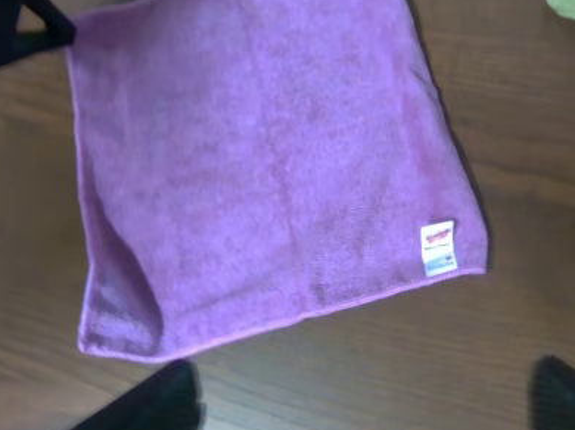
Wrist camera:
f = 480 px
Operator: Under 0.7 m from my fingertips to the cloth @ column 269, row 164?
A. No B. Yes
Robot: B. Yes
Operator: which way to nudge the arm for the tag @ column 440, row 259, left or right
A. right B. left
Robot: A. right
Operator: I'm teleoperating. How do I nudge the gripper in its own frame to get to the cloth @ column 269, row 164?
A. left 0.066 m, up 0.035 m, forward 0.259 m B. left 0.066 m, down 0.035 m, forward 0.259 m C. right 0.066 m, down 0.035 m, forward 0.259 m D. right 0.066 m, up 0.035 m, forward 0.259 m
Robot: B. left 0.066 m, down 0.035 m, forward 0.259 m
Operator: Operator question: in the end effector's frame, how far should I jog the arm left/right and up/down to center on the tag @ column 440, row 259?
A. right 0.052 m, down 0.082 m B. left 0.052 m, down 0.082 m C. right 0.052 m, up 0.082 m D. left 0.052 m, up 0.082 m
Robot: A. right 0.052 m, down 0.082 m
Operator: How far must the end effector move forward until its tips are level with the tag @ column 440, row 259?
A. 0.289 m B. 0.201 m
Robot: B. 0.201 m
